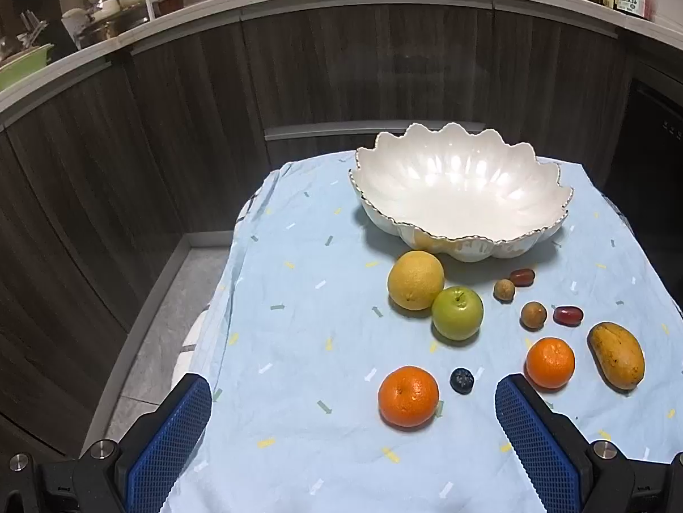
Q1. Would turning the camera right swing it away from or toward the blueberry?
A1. Toward

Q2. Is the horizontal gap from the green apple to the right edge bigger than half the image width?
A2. No

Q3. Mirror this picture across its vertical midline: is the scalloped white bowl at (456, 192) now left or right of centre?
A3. Left

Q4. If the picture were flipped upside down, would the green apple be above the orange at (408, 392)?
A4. No

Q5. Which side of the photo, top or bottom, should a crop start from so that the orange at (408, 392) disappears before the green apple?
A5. Bottom

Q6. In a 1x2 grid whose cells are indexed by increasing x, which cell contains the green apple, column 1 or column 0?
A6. Column 1

